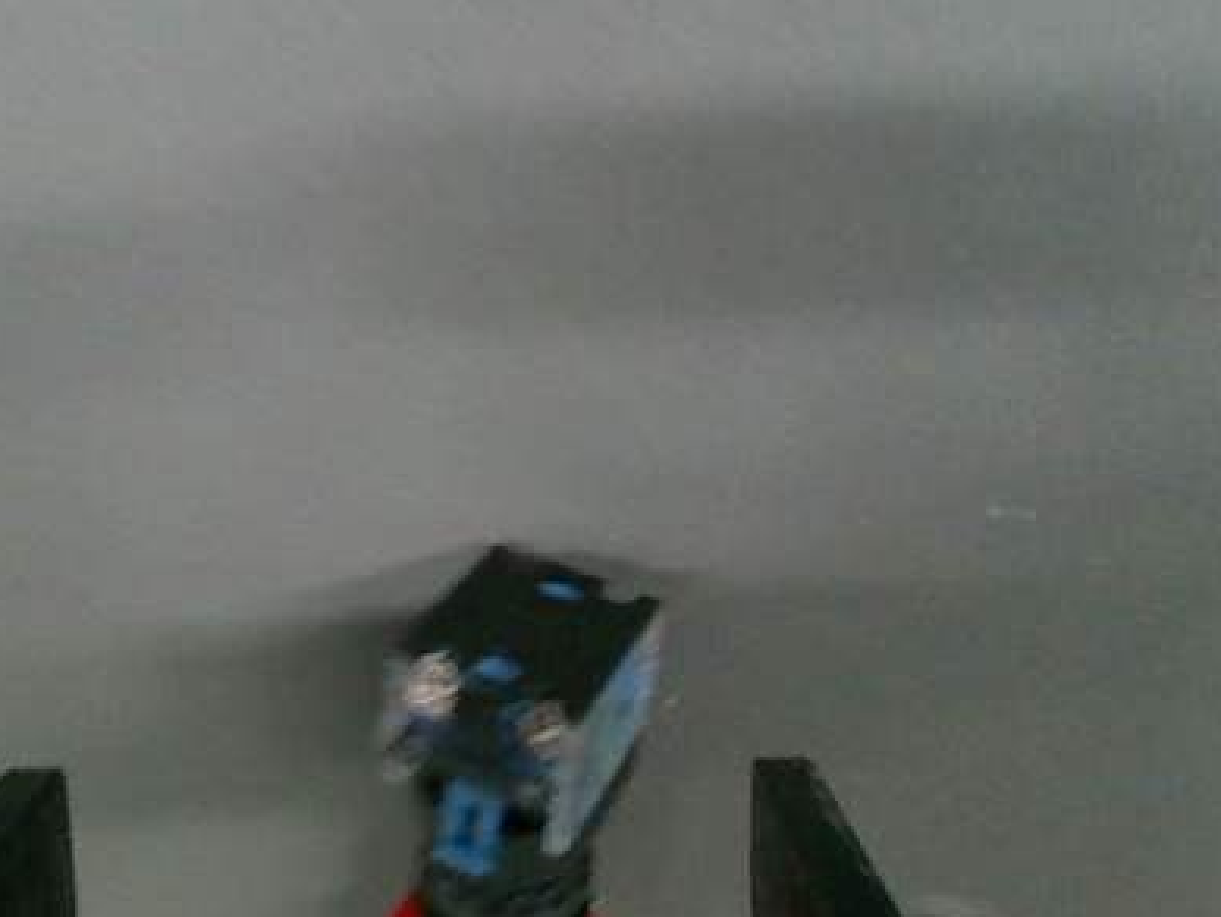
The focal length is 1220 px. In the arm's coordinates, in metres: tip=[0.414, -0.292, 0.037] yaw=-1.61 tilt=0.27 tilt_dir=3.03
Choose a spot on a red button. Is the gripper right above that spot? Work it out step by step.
Red button: at (522, 723)
Spot straight below the gripper: (423, 786)
Gap right in the picture ≈ 0.014 m
Gap up in the picture ≈ 0.016 m
Picture right, in the arm's axes = (cos(yaw), sin(yaw)) = (cos(-1.61), sin(-1.61)) = (-0.039, -0.999)
Picture up, in the arm's axes = (-sin(yaw), cos(yaw)) = (0.999, -0.039)
Move = gap right * picture right + gap up * picture up = 0.014 * (-0.039, -0.999) + 0.016 * (0.999, -0.039) = (0.015, -0.015) m
Goal = tip + move = (0.414, -0.292) + (0.015, -0.015) = (0.429, -0.307) m
Length of the move = sqrt(0.015^2 + (-0.015)^2) = 0.021 m
Lined up (within 0.02 m)? 0.021 >= 0.02, so no
